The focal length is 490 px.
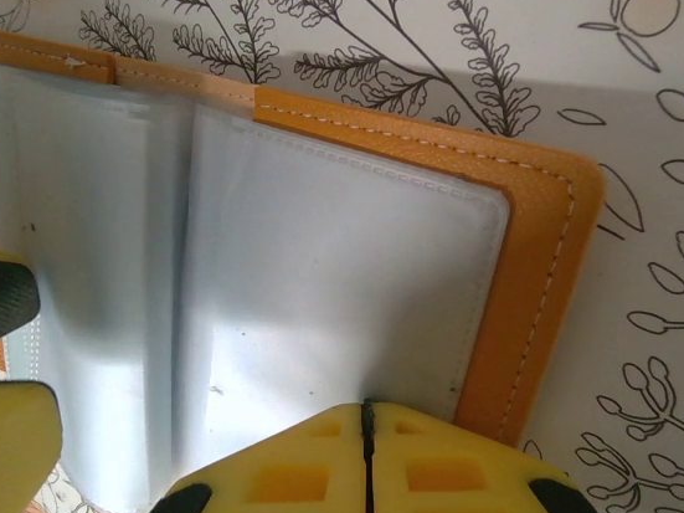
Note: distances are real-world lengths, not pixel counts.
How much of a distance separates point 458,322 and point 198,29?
0.078 meters

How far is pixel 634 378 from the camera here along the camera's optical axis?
0.075 meters

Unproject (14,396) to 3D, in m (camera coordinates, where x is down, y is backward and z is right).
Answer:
(0.023, -0.080, -0.053)

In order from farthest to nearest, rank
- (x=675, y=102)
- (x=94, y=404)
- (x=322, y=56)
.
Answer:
(x=94, y=404) > (x=322, y=56) > (x=675, y=102)

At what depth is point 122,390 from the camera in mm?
113

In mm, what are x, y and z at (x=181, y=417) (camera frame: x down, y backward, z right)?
(39, -119, -38)

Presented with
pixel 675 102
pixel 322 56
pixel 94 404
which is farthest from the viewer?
pixel 94 404

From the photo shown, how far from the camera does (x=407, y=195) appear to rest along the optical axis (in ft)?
0.250

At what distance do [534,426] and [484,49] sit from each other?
0.065 m

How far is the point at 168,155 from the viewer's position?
0.094 meters

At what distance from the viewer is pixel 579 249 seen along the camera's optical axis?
68mm

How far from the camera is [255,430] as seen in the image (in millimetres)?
106

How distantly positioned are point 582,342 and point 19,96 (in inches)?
4.88

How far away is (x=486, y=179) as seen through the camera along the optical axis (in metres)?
0.071

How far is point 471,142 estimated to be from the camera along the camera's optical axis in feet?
0.231

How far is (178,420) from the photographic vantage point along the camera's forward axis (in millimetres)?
120

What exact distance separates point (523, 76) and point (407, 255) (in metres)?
0.033

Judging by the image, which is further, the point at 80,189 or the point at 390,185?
the point at 80,189

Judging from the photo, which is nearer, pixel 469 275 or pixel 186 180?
pixel 469 275

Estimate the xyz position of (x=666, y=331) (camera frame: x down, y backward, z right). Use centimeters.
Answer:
(1.1, -7.1, 4.9)

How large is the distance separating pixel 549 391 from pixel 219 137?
2.95 inches

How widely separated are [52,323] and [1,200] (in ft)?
0.110
